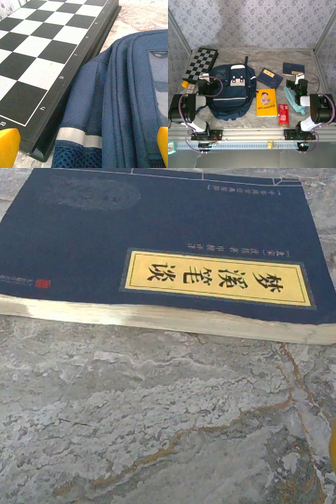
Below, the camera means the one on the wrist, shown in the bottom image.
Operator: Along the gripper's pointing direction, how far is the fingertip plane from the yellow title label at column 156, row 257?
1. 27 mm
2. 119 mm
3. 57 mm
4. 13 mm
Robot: 2
